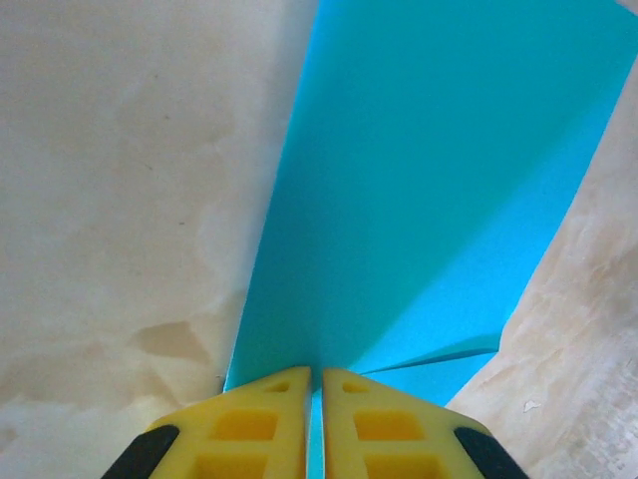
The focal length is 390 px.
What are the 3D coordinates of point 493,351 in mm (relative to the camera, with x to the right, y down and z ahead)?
(64, 38, 137)

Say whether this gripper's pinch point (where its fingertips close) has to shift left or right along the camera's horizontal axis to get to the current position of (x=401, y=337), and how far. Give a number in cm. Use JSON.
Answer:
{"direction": "right", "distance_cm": 2.3}

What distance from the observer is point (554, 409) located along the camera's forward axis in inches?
7.92

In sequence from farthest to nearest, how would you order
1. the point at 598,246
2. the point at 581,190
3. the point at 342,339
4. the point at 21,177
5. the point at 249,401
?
the point at 598,246
the point at 581,190
the point at 342,339
the point at 249,401
the point at 21,177

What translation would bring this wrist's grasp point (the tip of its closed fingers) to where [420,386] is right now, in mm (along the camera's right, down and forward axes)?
(32, 10, 26)

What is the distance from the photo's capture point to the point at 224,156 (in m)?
0.064

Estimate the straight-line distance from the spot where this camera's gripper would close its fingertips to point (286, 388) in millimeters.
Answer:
17

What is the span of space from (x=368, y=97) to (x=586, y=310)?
0.160m

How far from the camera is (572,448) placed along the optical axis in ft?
0.820

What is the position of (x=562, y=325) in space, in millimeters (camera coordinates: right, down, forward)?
(106, 35, 164)

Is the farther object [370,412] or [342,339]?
[342,339]

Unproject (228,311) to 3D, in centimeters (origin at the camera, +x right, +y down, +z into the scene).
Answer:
(-1.6, 1.3, 7.5)

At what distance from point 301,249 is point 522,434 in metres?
0.181

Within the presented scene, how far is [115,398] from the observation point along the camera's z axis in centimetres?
7.0

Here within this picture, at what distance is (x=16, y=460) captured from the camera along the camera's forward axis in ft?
0.213

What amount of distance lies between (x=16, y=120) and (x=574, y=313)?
19.5 cm

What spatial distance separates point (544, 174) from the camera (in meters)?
0.114

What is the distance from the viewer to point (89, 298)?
6.1cm

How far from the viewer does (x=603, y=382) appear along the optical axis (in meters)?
0.229

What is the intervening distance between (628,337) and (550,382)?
3.05 inches

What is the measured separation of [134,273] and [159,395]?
0.027 meters

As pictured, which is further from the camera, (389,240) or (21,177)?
(389,240)

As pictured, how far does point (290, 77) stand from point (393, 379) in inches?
3.34

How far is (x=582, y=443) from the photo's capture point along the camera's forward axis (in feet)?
0.846

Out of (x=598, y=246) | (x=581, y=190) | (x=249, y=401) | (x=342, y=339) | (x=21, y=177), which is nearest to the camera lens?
(x=21, y=177)

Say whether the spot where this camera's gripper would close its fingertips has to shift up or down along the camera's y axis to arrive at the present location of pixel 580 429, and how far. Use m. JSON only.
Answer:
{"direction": "down", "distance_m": 0.083}

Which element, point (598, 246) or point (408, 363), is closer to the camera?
point (408, 363)
